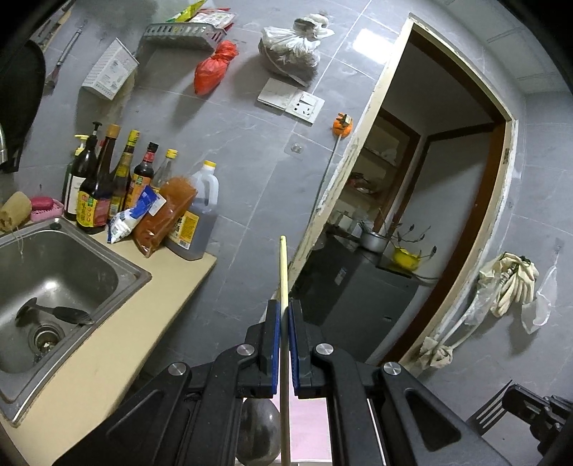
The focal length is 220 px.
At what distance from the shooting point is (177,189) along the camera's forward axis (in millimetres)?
483

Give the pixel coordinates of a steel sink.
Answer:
[54,266]

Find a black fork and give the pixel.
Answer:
(489, 410)

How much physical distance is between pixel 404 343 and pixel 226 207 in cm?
99.4

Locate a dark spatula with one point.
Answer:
(56, 313)

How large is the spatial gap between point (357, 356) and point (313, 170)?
121.5 centimetres

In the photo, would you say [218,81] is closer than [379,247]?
Yes

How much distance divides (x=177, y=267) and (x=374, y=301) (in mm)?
1014

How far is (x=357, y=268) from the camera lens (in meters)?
1.043

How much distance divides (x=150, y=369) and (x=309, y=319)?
37.43 inches

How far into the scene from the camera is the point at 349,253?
3.833 feet

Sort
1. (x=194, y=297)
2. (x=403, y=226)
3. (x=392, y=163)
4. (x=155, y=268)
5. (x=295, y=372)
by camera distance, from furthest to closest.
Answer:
(x=392, y=163) > (x=403, y=226) > (x=194, y=297) > (x=155, y=268) > (x=295, y=372)

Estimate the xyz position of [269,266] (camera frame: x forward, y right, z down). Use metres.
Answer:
(0.653, -0.041, 0.048)

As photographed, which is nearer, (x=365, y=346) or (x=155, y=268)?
(x=155, y=268)

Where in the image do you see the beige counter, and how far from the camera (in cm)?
(119, 343), 22.5 cm

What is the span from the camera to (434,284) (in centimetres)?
104.3

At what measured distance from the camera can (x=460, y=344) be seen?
2.223 ft

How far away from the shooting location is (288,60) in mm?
405

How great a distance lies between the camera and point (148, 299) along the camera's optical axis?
341 mm

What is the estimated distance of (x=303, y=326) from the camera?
95mm

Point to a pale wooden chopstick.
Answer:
(283,271)

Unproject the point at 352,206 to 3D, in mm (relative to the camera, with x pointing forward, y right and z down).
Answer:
(1945, 642, -399)
